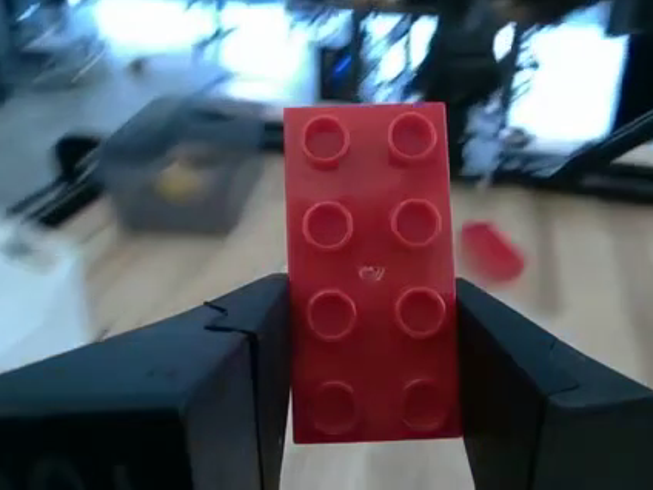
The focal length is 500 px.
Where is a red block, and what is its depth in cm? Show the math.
Location: (370, 259)
Opposite edges: (365, 107), (377, 439)
Size in the image = sqrt((377 - 365)**2 + (439 - 107)**2) = 332 px
Actual size ~ 6.4 cm
Depth = focal length * actual size / size in the image = 500 * 6.4 / 332 = 9.6 cm
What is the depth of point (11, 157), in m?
2.605
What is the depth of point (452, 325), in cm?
9.1
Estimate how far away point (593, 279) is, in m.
0.451
